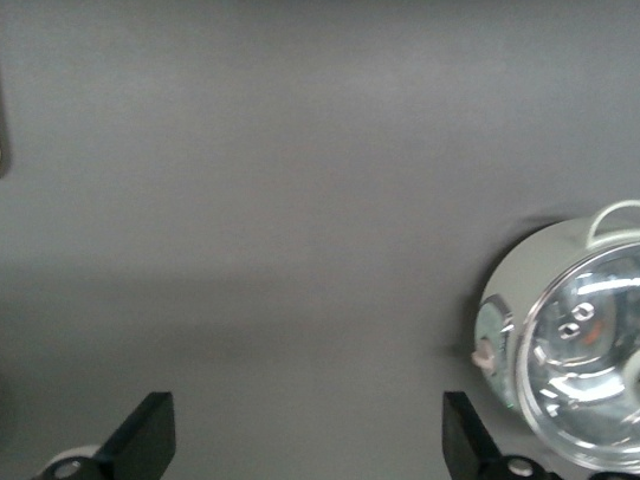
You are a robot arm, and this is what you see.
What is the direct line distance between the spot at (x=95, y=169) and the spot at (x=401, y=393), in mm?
Around 475mm, point to point.
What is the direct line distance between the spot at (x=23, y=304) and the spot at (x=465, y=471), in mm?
Around 627mm, point to point.
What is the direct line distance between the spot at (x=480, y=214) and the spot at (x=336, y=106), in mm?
Around 214mm, point to point.
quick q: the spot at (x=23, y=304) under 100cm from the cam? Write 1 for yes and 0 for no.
1
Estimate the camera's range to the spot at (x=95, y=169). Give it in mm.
I'd estimate 551mm.
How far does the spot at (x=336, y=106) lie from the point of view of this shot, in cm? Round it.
Approximately 53cm.
